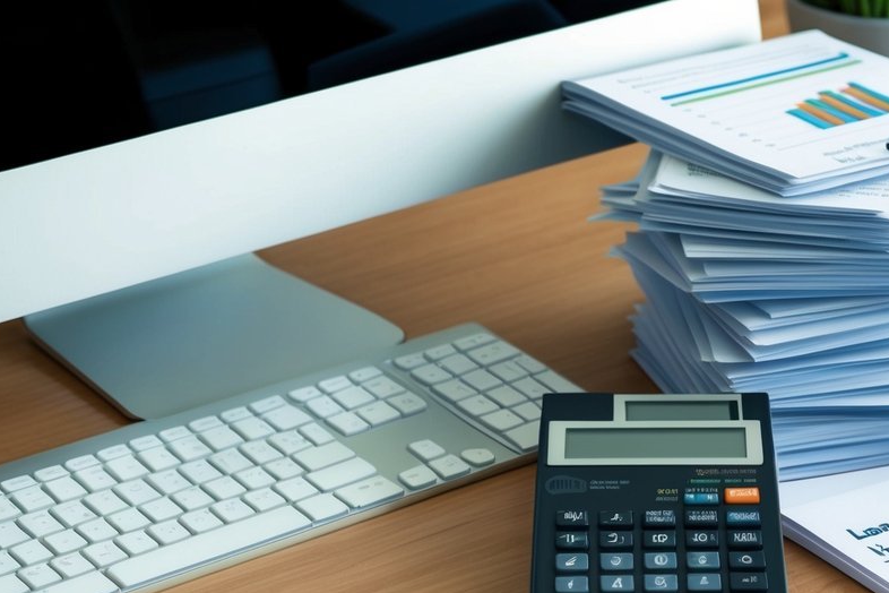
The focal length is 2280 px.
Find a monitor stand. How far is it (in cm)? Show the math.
Location: (206, 336)
Edge pixels: (41, 345), (395, 326)
Size in the image = √((395 − 41)² + (345 − 326)²) = 355 px
Actual size ≈ 18.6 cm
Depth = focal length × actual size ÷ size in the image = 2280 × 18.6 ÷ 355 = 119.5 cm
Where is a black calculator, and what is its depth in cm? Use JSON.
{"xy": [658, 533], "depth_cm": 98.9}
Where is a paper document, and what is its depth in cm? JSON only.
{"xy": [801, 113], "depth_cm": 115.6}
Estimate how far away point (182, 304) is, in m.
1.216
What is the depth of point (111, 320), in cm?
120.2
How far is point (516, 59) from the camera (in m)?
1.191
